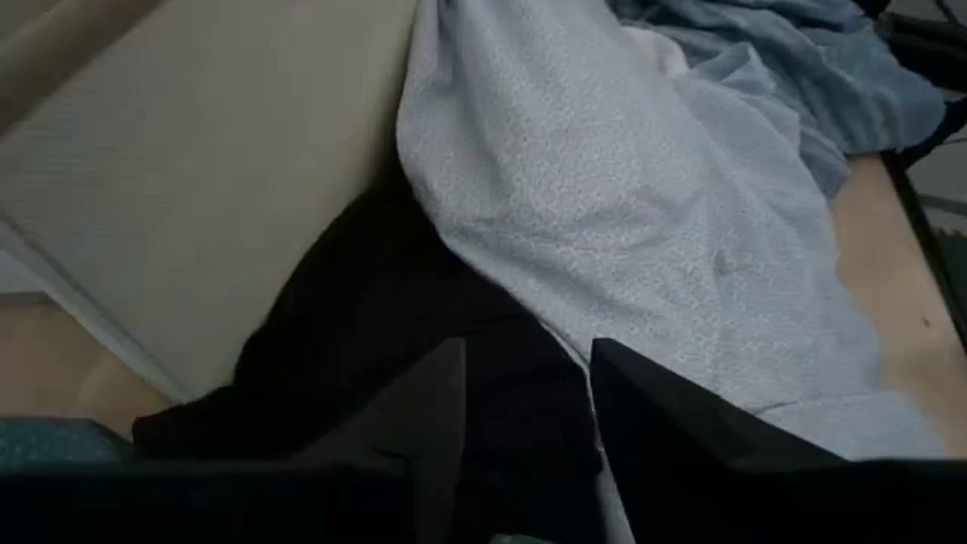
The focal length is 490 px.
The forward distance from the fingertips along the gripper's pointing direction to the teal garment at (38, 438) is 8 centimeters.
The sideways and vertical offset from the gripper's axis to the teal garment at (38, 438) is 20 centimeters to the left and 8 centimeters down.
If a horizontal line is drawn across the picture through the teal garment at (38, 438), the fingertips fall above it.
